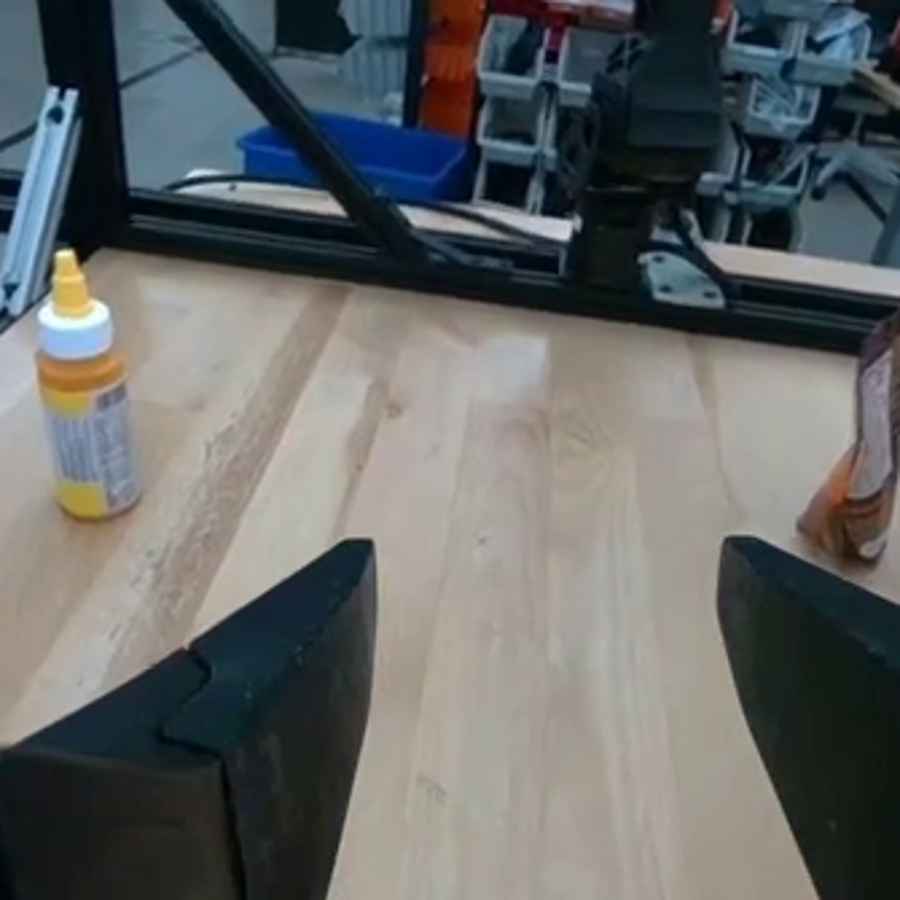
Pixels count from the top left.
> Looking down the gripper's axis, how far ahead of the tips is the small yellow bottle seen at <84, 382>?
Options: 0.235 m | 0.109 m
0.235 m
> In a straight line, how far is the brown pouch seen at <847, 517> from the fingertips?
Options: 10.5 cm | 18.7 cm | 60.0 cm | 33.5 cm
33.5 cm
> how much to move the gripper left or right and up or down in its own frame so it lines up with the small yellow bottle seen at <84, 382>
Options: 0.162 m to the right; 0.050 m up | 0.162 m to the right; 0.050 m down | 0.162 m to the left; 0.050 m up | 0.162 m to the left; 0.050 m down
0.162 m to the left; 0.050 m down
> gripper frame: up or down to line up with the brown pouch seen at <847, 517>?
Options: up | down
down
